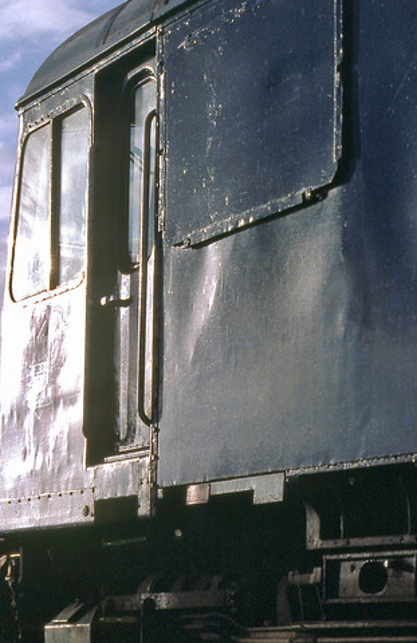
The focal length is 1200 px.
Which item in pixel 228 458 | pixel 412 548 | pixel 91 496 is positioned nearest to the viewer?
pixel 412 548

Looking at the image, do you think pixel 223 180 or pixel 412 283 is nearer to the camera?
pixel 412 283

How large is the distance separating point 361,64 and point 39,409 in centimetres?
283

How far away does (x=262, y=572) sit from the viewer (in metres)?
5.10

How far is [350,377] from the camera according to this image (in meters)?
4.38

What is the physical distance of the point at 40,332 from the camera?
6.66m

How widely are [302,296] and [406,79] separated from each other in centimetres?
90

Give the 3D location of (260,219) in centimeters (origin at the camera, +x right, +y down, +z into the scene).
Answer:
(22, -42, 498)

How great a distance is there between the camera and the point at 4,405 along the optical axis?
6939 mm

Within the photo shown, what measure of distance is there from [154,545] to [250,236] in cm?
175

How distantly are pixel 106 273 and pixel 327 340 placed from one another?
1960 millimetres

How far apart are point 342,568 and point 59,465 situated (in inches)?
88.6

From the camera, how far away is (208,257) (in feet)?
17.4

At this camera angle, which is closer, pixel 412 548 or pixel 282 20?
pixel 412 548

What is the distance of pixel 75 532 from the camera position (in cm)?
639

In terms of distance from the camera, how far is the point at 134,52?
246 inches

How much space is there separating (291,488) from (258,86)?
1756mm

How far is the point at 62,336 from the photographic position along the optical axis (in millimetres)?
6427

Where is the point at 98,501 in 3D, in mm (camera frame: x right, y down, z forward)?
(-541, 887, 5866)

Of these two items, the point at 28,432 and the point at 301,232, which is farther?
the point at 28,432

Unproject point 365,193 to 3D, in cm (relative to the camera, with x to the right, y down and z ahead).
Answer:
(59, -48, 451)

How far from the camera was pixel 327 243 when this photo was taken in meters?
4.63

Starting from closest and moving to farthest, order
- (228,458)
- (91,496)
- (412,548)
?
(412,548) < (228,458) < (91,496)
